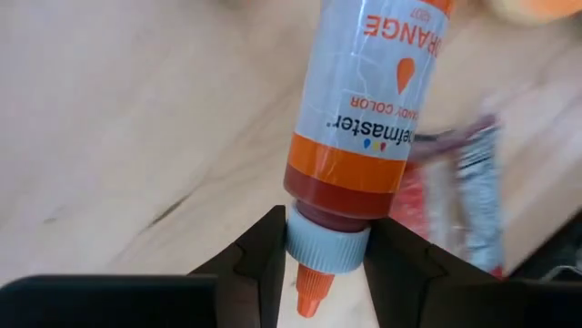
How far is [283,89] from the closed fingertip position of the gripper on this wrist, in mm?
72

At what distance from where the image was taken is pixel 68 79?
0.412 ft

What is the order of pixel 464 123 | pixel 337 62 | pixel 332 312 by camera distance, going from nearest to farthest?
pixel 337 62, pixel 464 123, pixel 332 312

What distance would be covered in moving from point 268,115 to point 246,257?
0.097 m

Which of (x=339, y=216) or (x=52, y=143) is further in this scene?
(x=52, y=143)

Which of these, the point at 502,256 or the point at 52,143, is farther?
the point at 502,256

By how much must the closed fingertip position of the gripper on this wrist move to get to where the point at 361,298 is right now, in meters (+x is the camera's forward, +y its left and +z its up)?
(0.095, -0.037, -0.072)

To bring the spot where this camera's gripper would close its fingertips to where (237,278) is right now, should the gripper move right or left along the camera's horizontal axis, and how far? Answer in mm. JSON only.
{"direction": "left", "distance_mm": 21}

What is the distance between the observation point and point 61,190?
0.138 m

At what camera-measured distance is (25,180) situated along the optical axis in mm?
133

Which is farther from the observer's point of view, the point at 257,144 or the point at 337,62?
the point at 257,144

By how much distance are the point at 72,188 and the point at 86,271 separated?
0.154 ft

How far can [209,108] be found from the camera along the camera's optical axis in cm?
14.3

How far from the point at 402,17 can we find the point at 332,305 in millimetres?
184

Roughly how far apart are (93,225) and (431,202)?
0.183 metres

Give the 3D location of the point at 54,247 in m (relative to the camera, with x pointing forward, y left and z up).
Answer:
(0.145, 0.119, -0.040)

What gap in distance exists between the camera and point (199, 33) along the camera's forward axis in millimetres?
132

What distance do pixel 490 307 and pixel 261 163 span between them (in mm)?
126

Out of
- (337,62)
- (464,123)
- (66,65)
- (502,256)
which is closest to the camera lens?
(337,62)

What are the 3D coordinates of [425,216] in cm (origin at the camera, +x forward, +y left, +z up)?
(17.3, -7.8, -2.9)

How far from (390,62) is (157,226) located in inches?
5.44

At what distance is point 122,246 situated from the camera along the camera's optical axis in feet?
0.502

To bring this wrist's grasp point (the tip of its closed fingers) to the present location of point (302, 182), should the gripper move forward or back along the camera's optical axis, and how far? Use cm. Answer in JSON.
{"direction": "back", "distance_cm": 2.7}

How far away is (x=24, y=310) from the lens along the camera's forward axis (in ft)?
0.121

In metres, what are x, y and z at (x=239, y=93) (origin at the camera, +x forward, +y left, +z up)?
(0.144, 0.027, 0.036)

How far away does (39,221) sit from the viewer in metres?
0.140

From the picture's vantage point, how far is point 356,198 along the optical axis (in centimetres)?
7.8
